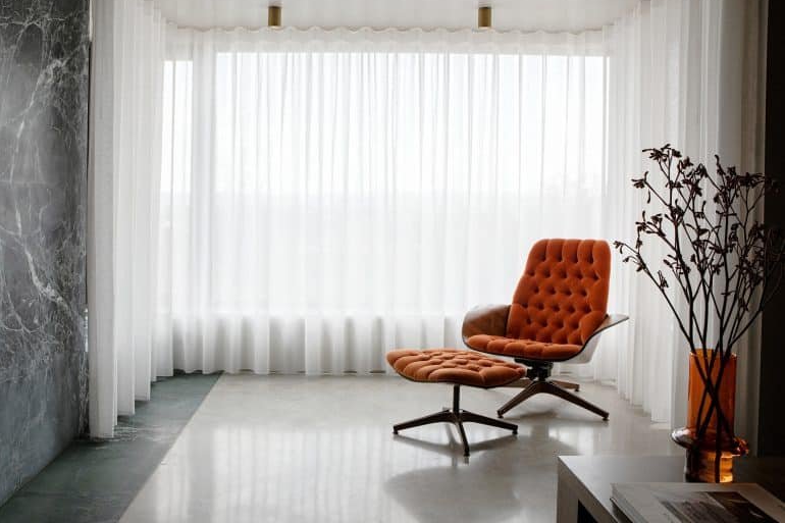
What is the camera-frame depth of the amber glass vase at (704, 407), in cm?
215.2
